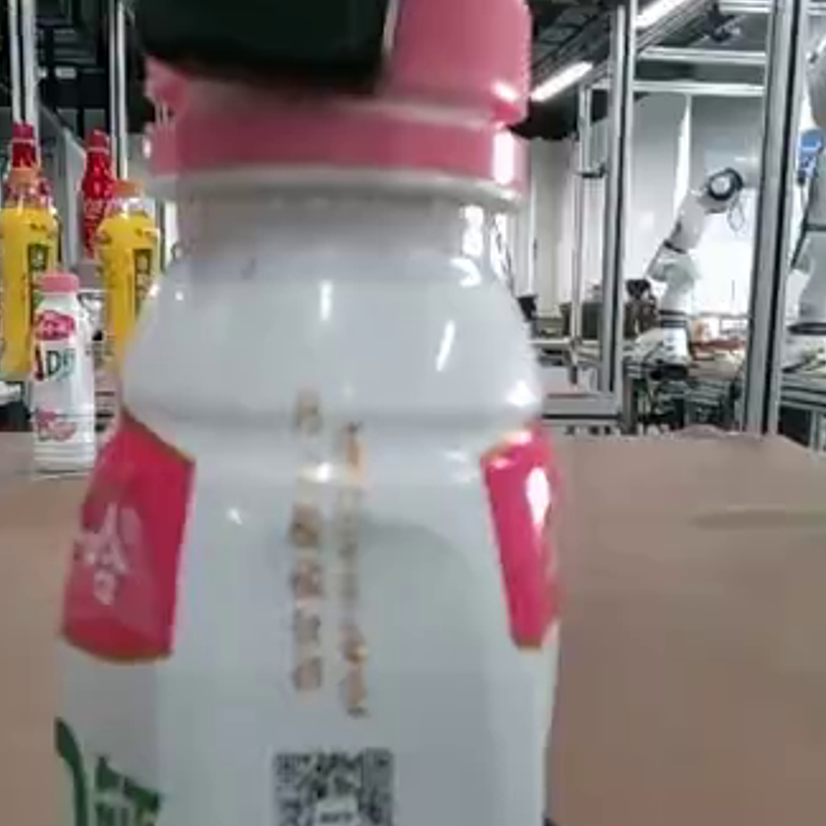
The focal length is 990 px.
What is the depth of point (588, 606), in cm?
58.0
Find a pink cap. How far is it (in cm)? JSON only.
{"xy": [456, 80], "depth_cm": 9.7}
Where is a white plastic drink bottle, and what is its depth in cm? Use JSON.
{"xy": [308, 608], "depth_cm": 9.2}
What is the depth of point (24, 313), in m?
1.03
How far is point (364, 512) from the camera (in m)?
0.09
